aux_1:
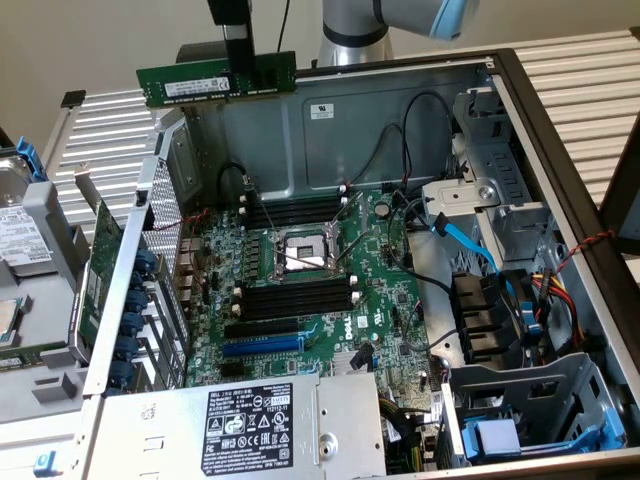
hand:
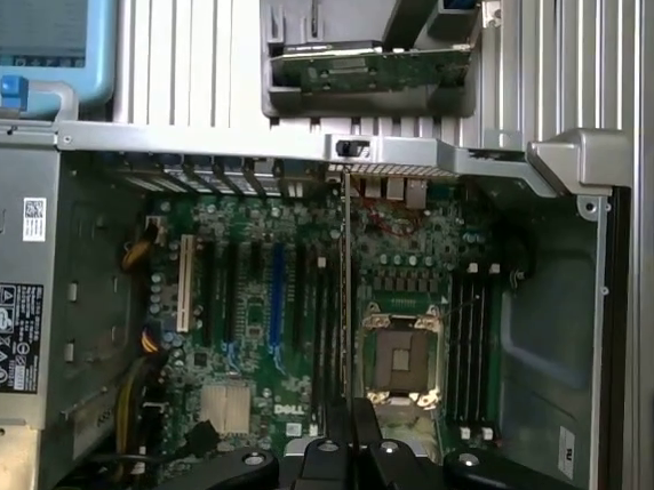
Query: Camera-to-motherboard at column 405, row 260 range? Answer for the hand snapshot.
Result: The camera is 41.8 cm from the motherboard at column 405, row 260.
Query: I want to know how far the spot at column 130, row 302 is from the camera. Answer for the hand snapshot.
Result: It's about 37.9 cm away.
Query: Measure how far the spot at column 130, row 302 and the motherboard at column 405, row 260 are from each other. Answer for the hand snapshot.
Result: Roughly 24.6 cm in a straight line.
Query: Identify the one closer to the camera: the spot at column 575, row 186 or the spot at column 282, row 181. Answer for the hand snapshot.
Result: The spot at column 575, row 186 is nearer.
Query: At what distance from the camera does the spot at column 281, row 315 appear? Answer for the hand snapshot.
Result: About 41.1 cm from the camera.
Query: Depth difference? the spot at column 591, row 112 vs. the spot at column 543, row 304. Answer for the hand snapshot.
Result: Looks like 9.5 cm.
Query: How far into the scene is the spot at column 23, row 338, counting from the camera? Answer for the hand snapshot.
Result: Approximately 25.6 cm.
